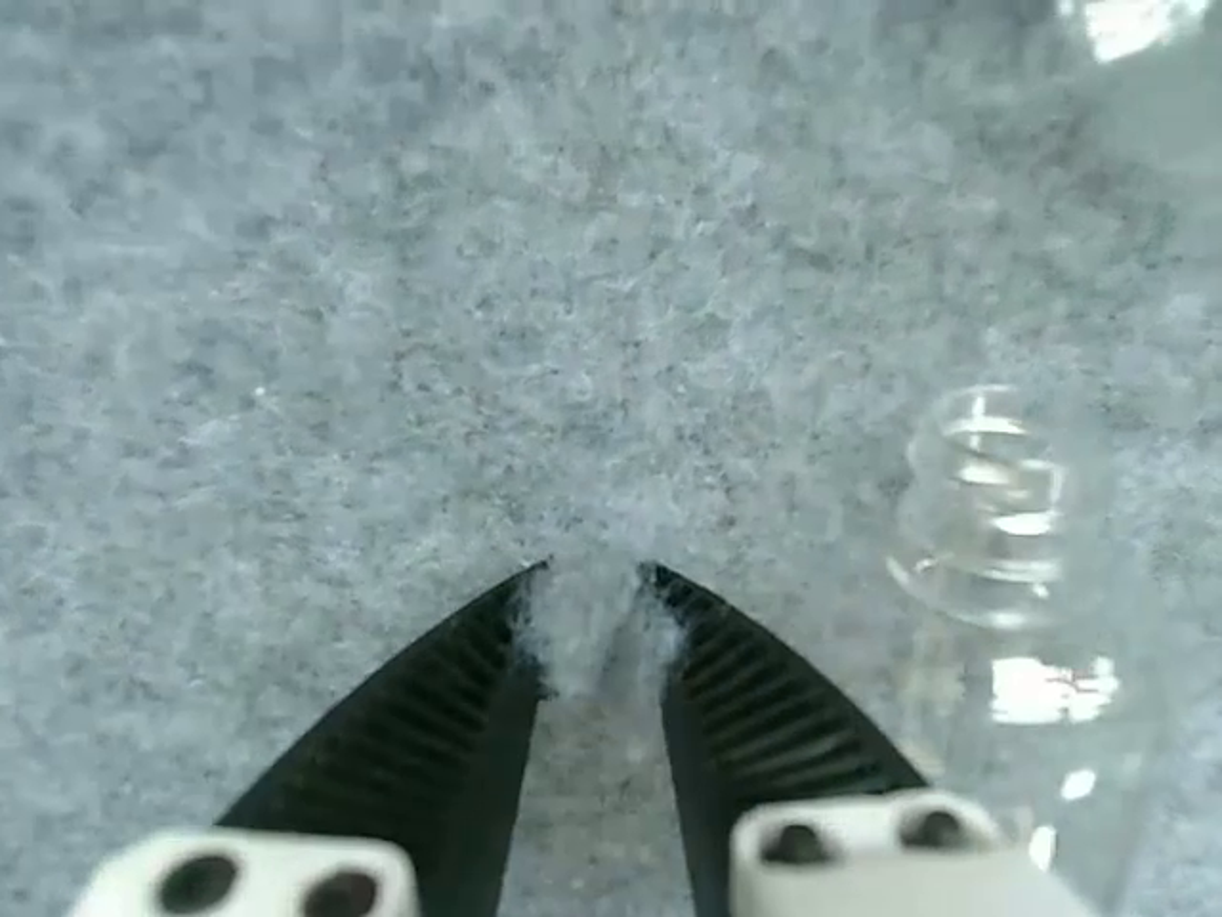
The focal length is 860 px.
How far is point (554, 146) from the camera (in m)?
0.08
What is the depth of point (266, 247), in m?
0.09
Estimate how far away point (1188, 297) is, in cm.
9.3
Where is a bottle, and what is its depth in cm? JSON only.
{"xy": [1028, 696], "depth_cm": 12.4}
